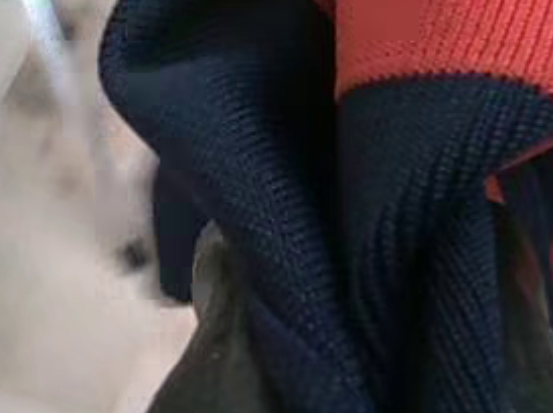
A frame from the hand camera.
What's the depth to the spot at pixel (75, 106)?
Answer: That's 82.6 cm.
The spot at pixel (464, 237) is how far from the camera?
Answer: About 6.1 cm from the camera.
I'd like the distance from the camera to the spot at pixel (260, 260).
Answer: Roughly 6.4 cm from the viewpoint.
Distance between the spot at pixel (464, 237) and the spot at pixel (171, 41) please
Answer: Approximately 3.7 cm.
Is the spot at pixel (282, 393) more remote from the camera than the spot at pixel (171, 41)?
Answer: no
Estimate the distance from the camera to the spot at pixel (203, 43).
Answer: Around 8.0 cm.
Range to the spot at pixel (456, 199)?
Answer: The depth is 6.1 cm.
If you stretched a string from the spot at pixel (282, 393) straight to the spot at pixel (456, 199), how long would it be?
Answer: I'd say 1.9 cm.
